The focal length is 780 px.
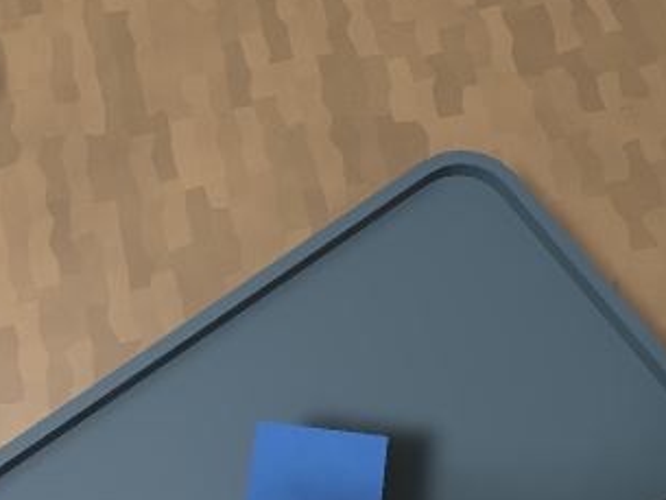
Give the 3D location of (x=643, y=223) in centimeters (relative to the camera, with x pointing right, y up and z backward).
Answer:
(10.9, 0.9, -27.7)

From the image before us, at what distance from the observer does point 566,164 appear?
285 millimetres

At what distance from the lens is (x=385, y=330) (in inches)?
10.42

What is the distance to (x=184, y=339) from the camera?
25.6 cm

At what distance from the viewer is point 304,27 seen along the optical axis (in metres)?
0.309

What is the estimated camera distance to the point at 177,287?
0.276 m

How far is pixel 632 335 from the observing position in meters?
0.253

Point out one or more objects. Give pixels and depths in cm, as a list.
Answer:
- tray (346,337): 26.4 cm
- block (315,492): 21.7 cm

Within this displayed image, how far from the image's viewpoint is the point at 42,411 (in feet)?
0.863

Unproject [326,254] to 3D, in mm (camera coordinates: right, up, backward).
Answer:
(-2, -2, -275)

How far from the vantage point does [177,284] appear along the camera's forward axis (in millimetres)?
276
